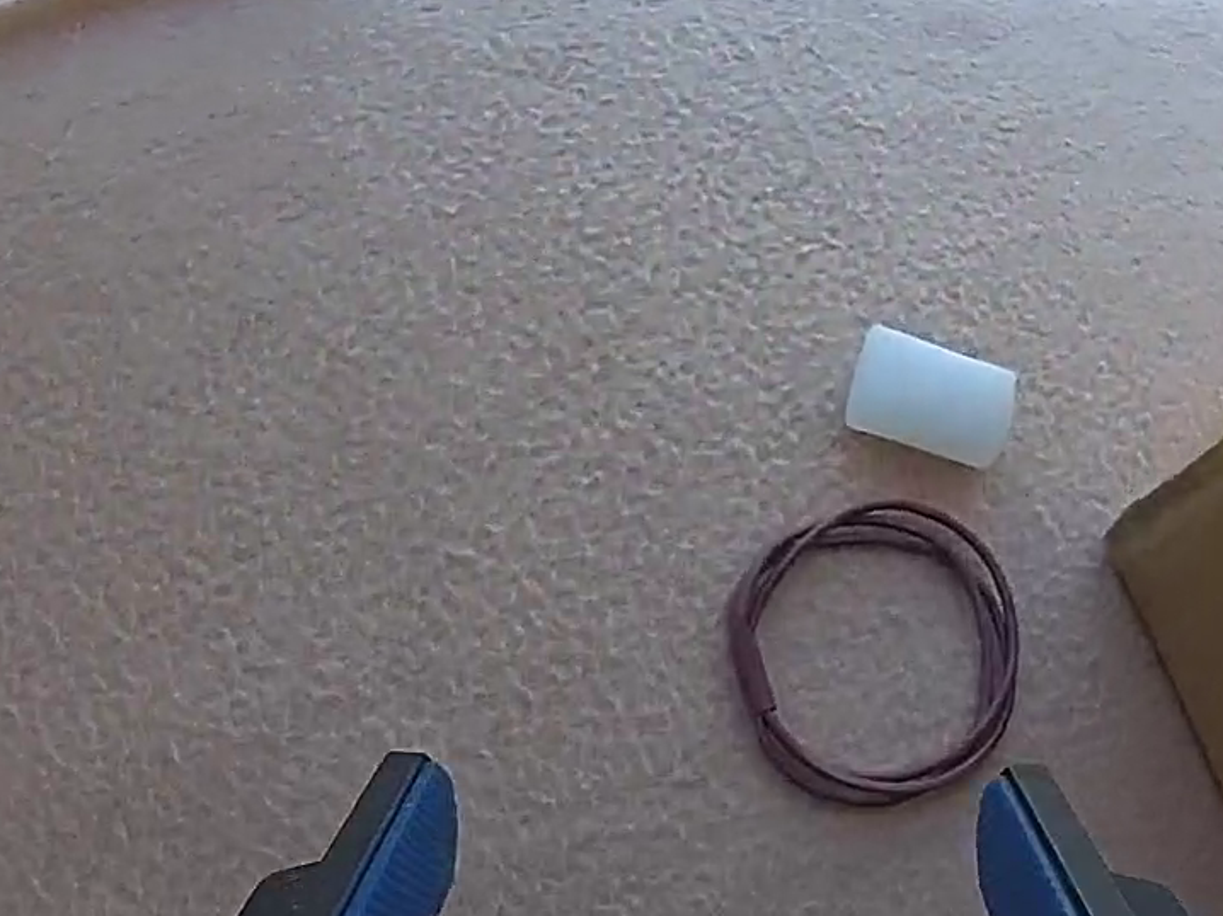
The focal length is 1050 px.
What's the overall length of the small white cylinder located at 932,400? From one end to the other, the small white cylinder located at 932,400 is roughly 0.03 meters.
